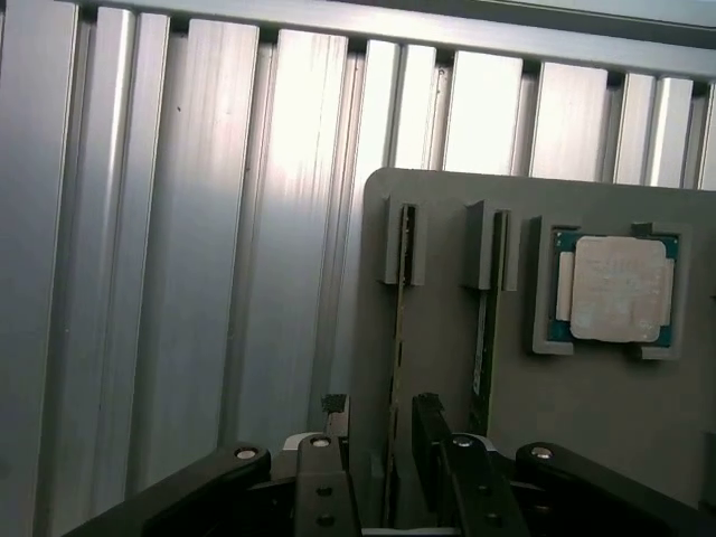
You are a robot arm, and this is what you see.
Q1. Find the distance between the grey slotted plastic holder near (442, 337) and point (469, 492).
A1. That's roughly 110 mm.

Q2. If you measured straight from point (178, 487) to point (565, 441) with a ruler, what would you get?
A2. 171 mm or so.

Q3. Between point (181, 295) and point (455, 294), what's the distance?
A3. Just about 122 mm.

